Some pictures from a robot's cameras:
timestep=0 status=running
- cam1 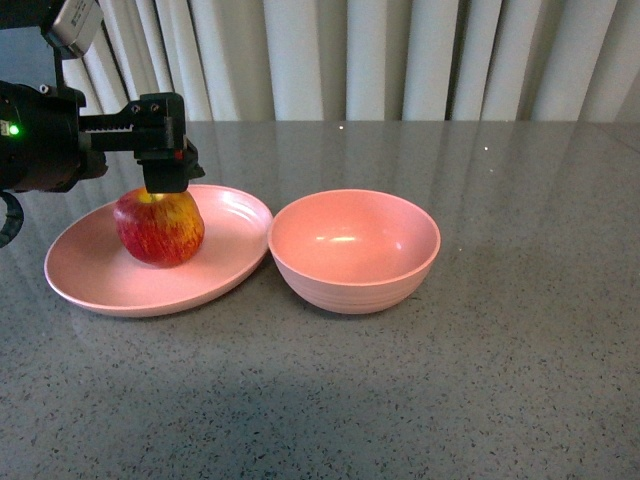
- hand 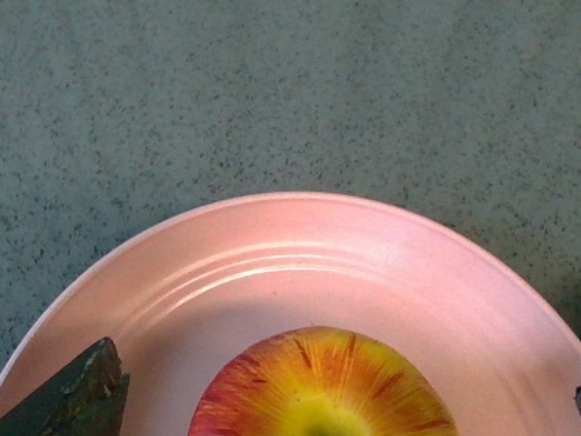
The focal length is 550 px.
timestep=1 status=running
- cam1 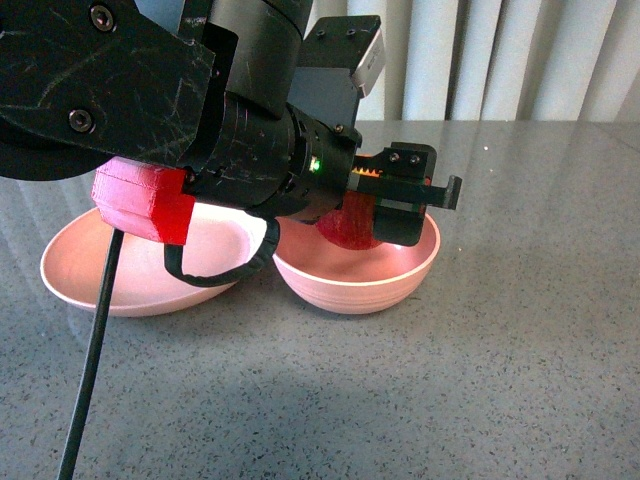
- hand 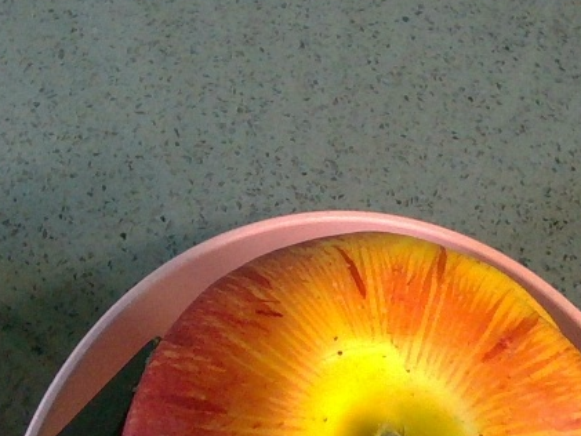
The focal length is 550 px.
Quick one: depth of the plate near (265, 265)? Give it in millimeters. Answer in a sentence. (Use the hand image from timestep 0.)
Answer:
I'd estimate 213 mm.
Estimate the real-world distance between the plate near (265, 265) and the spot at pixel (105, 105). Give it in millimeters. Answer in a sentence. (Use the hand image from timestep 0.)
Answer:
My estimate is 127 mm.
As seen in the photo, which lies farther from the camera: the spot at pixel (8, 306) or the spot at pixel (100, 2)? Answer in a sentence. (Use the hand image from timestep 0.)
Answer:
My answer is the spot at pixel (100, 2).
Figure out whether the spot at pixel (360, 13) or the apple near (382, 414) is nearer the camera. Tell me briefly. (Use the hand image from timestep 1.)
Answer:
The apple near (382, 414), by the look of it.
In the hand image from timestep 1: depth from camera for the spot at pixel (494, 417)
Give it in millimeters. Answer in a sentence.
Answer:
The spot at pixel (494, 417) sits about 66 mm away.
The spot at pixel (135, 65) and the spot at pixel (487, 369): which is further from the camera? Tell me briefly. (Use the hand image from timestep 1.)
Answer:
The spot at pixel (135, 65).
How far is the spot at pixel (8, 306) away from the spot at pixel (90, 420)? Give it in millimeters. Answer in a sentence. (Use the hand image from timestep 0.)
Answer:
It's about 144 mm.
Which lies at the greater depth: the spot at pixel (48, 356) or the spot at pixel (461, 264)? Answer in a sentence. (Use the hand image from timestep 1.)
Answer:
It's the spot at pixel (48, 356).
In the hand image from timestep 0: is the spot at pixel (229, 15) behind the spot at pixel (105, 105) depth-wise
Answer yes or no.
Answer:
yes
